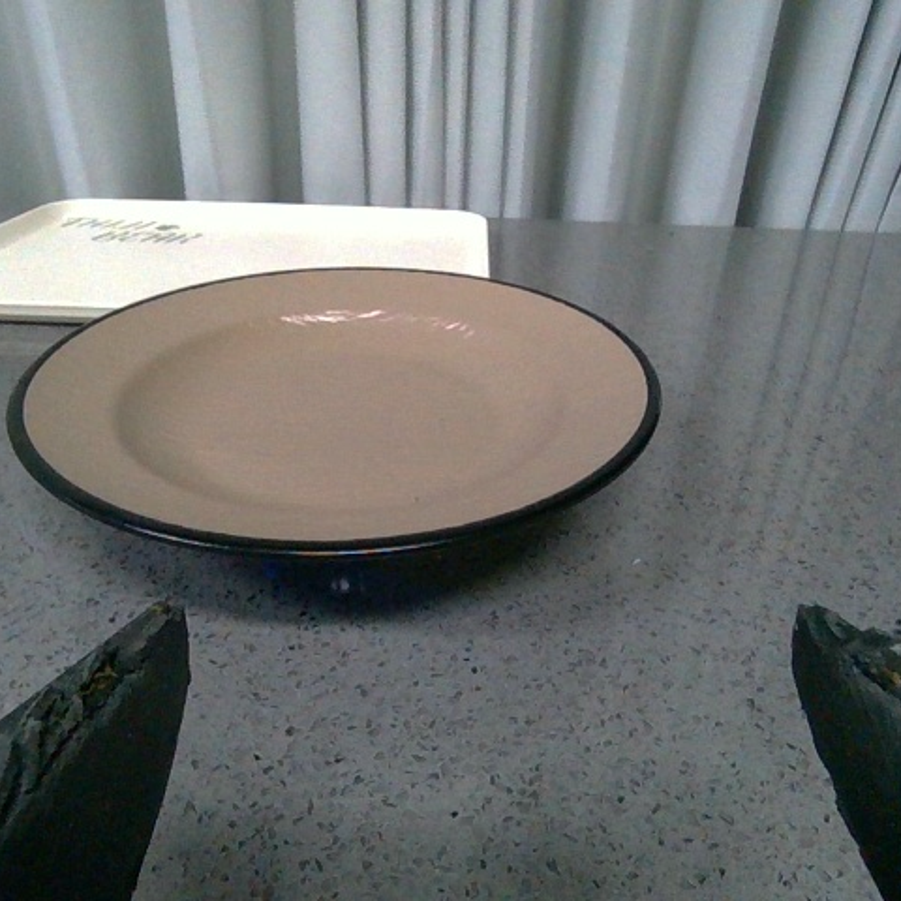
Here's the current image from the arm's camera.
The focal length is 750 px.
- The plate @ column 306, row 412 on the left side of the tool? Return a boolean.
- True
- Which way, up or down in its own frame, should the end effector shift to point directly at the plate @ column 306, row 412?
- Down
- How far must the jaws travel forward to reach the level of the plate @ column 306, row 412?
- Approximately 20.0 centimeters
